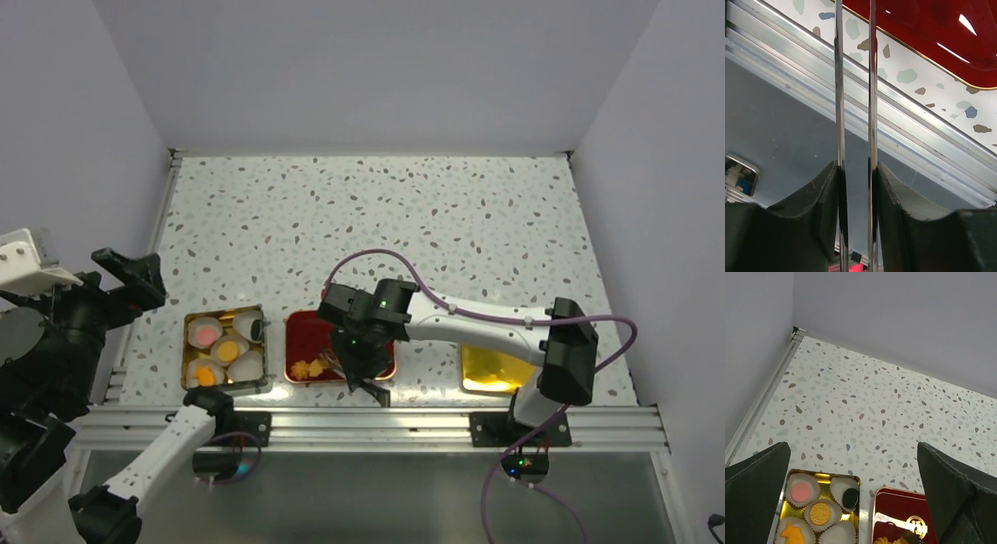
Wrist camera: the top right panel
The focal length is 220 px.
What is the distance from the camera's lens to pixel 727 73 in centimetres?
29.0

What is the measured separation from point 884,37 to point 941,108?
9.6 centimetres

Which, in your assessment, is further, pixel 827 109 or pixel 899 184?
pixel 827 109

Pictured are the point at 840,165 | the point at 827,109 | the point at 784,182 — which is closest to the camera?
the point at 840,165

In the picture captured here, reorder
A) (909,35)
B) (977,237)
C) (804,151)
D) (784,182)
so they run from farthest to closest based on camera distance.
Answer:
(784,182) → (804,151) → (909,35) → (977,237)

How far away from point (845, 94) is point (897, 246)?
21.6 centimetres

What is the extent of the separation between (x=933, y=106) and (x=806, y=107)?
15.8cm

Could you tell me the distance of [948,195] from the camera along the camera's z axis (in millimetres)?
335

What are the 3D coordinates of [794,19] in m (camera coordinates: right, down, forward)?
(-0.065, -0.115, 0.218)

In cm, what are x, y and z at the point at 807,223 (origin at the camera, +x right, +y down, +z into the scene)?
(-1.3, 2.2, 5.5)

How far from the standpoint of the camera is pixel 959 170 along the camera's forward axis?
0.973 ft

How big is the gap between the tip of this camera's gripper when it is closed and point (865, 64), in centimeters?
12.4

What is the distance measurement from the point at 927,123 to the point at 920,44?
0.097 meters

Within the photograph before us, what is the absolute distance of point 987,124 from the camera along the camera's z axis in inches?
9.39

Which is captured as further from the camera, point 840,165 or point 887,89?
point 887,89

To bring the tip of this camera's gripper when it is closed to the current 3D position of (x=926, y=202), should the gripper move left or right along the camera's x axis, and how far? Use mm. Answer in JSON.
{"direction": "right", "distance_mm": 25}

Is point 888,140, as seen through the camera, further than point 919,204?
Yes

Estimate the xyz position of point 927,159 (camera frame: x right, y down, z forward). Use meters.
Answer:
(0.088, 0.031, 0.298)

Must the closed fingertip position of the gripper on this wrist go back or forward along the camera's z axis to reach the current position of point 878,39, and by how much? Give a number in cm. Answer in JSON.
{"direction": "forward", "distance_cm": 6.1}

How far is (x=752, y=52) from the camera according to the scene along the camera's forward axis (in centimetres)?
25.8

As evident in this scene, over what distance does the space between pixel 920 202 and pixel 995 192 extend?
0.287 m

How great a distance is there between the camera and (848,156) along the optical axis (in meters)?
0.336

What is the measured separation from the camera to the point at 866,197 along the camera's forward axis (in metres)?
0.405

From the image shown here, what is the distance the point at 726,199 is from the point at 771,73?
0.494 meters

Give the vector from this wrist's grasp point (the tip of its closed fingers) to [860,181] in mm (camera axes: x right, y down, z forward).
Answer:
(2, 56, 224)

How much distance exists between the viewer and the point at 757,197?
0.546 meters

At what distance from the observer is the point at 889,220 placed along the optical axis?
78 millimetres
